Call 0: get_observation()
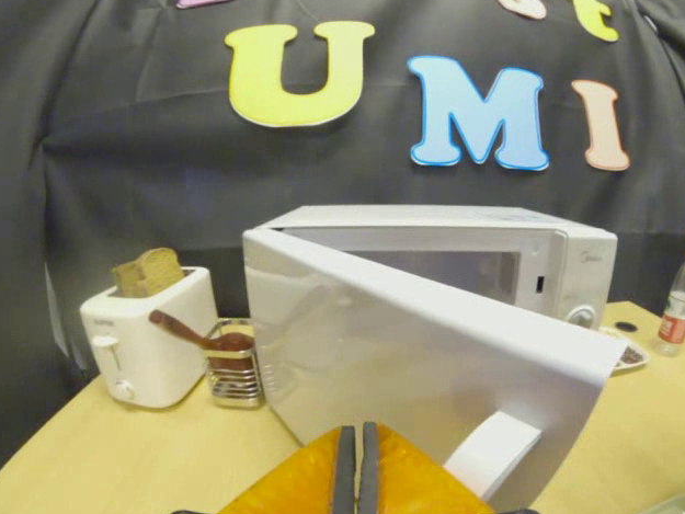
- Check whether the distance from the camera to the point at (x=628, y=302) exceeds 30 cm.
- Yes
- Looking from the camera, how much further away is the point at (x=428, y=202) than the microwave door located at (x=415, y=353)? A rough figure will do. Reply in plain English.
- It's 60 cm farther away.
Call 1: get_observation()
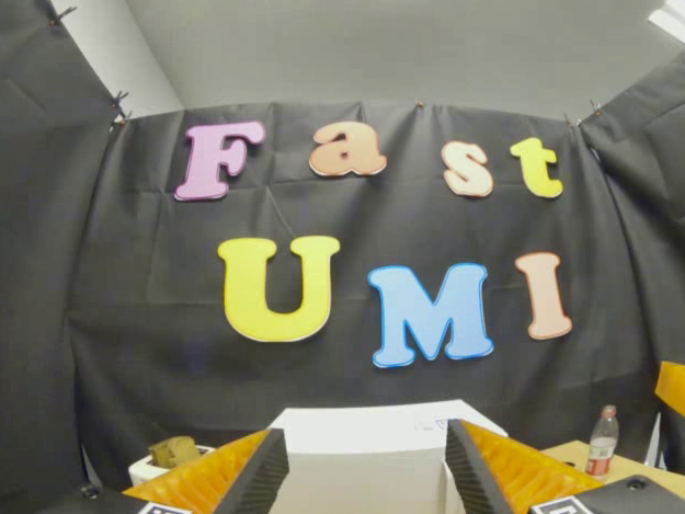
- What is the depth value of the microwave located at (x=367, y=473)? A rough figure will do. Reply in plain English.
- That's 46 cm.
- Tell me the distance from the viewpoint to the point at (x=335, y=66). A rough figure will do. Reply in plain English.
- That's 232 cm.
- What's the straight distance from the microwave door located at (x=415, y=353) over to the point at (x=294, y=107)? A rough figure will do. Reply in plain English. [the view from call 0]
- The distance is about 70 cm.
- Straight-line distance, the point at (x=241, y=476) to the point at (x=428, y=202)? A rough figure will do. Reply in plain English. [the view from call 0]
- 69 cm
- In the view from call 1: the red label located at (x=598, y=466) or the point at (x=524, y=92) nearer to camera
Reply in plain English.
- The red label located at (x=598, y=466), I think.
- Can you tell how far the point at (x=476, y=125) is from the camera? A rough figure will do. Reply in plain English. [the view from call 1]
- Roughly 118 cm from the viewpoint.
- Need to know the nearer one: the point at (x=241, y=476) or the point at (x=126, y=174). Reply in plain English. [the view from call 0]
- Going with the point at (x=241, y=476).
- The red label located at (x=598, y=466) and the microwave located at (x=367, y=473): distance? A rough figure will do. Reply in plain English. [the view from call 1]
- About 52 cm.
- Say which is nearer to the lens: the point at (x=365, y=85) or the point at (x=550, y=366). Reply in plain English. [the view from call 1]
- Looks like the point at (x=550, y=366).
